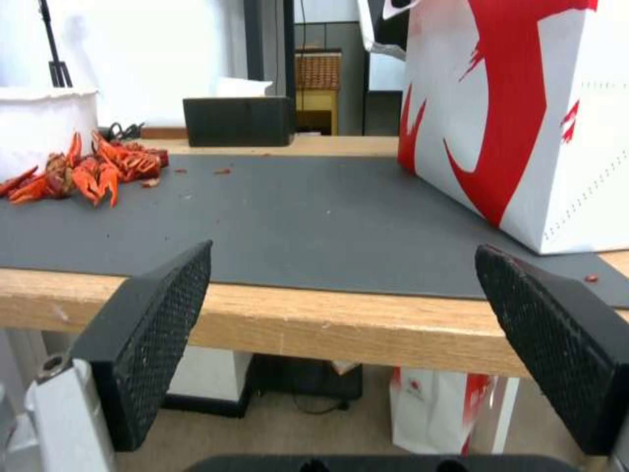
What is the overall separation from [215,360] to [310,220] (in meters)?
0.90

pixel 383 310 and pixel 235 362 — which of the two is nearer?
pixel 383 310

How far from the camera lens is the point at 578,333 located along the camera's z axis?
7.4 centimetres

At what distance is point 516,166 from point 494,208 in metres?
0.04

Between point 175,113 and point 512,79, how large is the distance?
85.6 centimetres

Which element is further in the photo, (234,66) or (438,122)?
(234,66)

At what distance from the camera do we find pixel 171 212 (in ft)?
1.15

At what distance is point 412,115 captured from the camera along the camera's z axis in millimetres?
423

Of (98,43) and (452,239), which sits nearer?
(452,239)

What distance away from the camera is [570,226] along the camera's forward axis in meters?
0.24

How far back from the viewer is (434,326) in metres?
0.19

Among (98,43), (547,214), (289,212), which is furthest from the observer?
(98,43)

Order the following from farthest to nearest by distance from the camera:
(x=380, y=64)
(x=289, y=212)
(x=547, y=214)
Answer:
(x=380, y=64) > (x=289, y=212) > (x=547, y=214)

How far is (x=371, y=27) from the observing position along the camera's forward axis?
953mm

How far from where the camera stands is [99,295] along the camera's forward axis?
0.719 feet

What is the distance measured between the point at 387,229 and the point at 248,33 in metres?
0.80

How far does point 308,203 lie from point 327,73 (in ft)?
7.42

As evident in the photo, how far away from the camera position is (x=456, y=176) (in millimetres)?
335

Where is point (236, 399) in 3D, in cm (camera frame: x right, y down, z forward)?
(-27.7, 42.2, 112.8)

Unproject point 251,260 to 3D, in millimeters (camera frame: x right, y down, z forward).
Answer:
(-50, 12, 254)

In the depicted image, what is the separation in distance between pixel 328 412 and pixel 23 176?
100.4 centimetres

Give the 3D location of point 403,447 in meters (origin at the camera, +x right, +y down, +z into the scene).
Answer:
(0.288, 0.504, 1.034)

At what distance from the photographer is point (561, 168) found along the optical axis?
0.23 m
